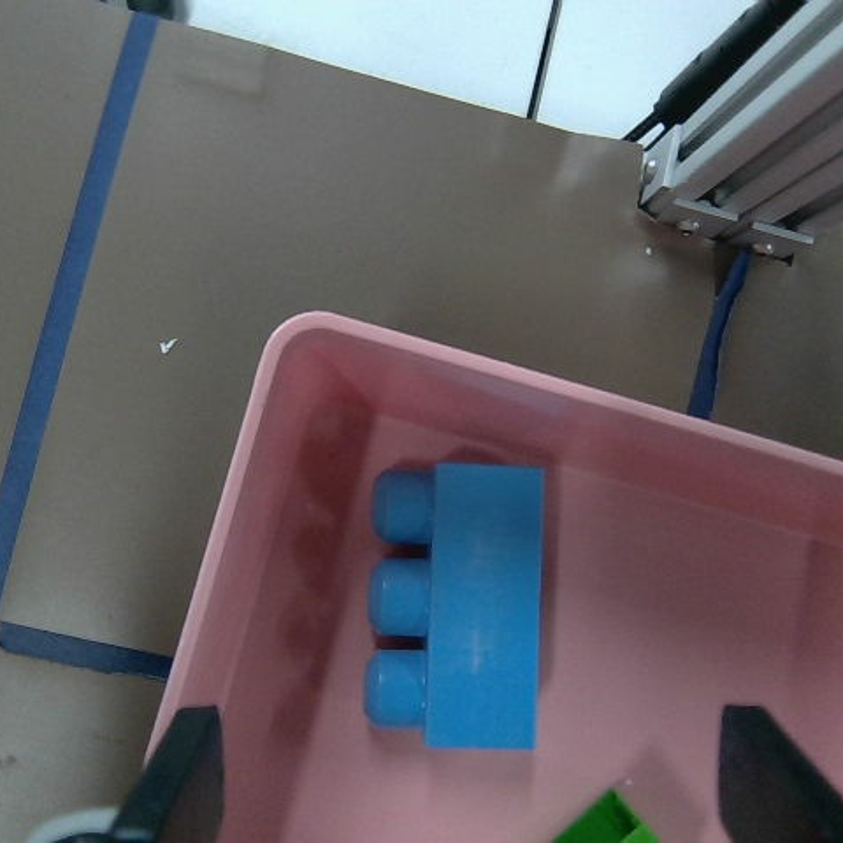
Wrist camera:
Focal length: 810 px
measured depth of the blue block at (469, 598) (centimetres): 27.5
